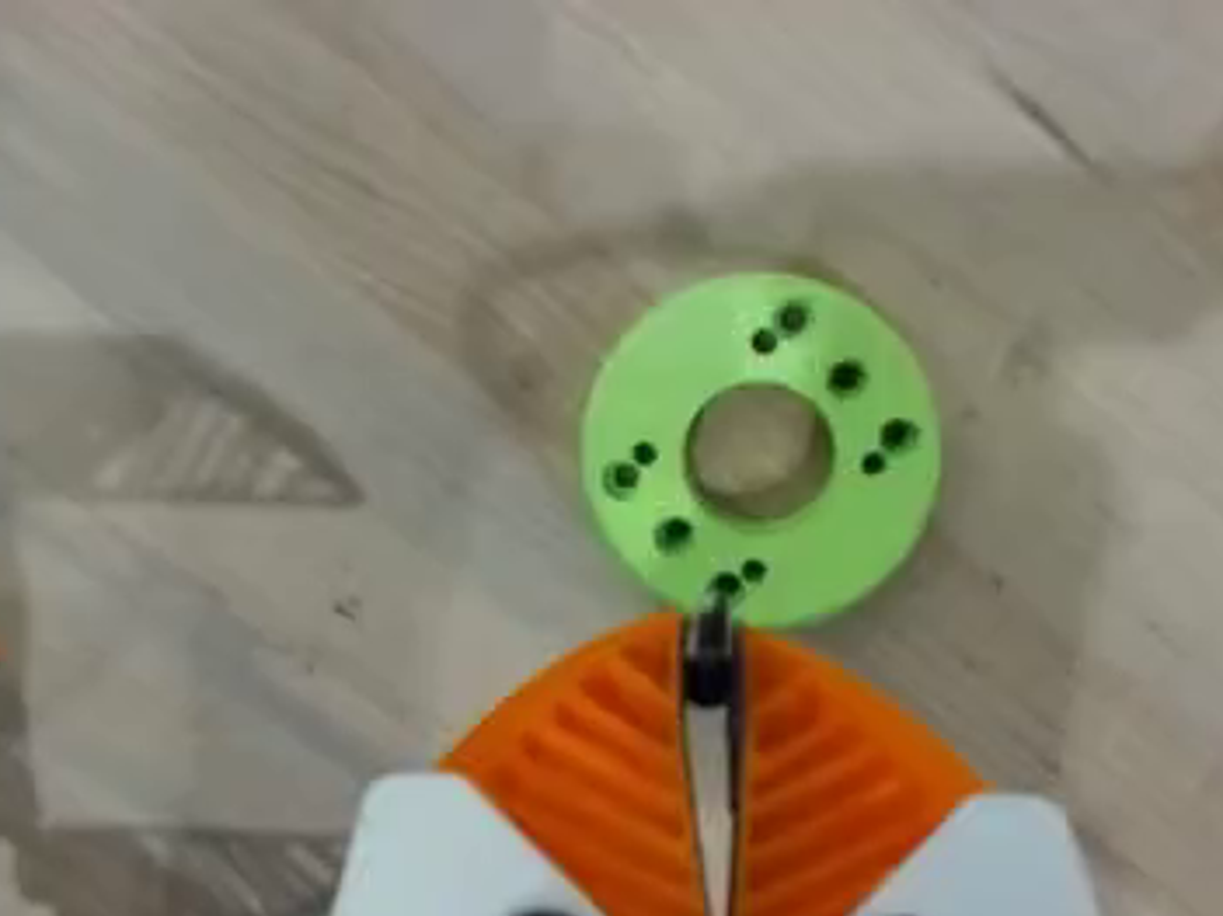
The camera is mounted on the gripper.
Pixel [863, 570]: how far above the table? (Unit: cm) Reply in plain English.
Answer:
It's 1.6 centimeters up.
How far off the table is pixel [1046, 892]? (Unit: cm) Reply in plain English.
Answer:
It's 24.0 centimeters up.
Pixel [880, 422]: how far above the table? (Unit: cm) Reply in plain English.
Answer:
It's 1.7 centimeters up.
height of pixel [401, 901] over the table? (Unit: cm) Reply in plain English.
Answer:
Its height is 24.2 centimeters.
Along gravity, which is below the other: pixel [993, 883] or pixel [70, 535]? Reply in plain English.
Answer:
It's pixel [70, 535].
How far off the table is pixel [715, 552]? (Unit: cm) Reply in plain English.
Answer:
It's 1.7 centimeters up.
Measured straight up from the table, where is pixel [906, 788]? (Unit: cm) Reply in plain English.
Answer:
Its height is 22.4 centimeters.
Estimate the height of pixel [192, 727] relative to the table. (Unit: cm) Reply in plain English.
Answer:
It's 0.0 centimeters up.
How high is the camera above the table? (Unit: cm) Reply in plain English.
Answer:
The camera is at 32.9 centimeters.
